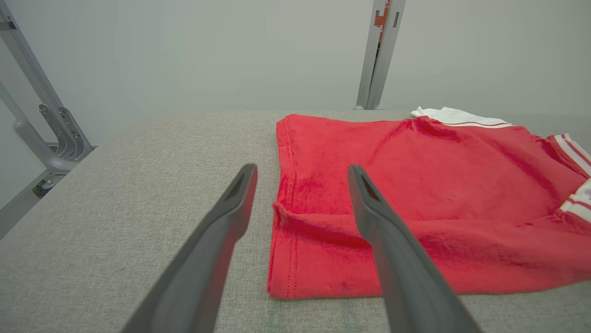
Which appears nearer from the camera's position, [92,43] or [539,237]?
[539,237]

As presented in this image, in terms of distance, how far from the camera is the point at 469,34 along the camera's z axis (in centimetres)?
58.3

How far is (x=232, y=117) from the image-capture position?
0.39m

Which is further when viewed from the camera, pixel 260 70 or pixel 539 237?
pixel 260 70

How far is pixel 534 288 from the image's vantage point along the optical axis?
0.16m

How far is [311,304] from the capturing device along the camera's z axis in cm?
16.3

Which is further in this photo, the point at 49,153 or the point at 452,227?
the point at 49,153

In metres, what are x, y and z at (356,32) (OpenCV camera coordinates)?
(0.161, -0.335, 0.589)

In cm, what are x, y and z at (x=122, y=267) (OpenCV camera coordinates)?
(-14.6, 9.1, 18.3)

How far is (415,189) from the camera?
239 mm

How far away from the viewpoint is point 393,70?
0.65 metres

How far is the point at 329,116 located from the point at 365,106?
0.38 meters

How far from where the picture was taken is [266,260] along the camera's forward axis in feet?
0.61

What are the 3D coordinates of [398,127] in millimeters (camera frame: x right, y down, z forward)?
(152, -47, 332)

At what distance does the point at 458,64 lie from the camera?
63.2 centimetres

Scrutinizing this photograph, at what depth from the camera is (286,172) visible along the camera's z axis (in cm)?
23.2

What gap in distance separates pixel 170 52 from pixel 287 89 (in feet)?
1.13

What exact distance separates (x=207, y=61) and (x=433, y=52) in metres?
0.64

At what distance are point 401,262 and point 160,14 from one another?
2.444 ft

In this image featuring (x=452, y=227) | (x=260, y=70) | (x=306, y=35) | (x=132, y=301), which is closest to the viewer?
(x=132, y=301)

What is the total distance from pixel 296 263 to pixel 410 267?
0.403 ft

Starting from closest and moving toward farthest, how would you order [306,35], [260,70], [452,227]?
[452,227]
[306,35]
[260,70]

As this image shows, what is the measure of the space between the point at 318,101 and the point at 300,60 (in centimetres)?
13.3
